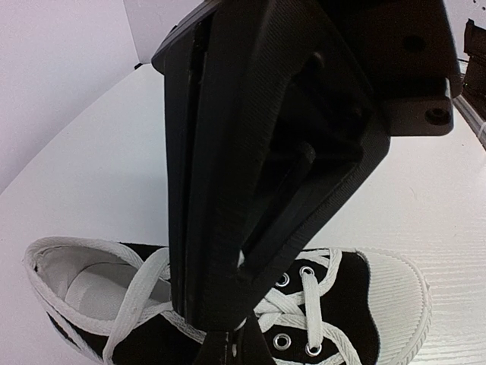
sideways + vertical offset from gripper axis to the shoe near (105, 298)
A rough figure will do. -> left by 0.09m, down by 0.04m
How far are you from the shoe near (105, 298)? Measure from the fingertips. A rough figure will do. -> approximately 0.10m
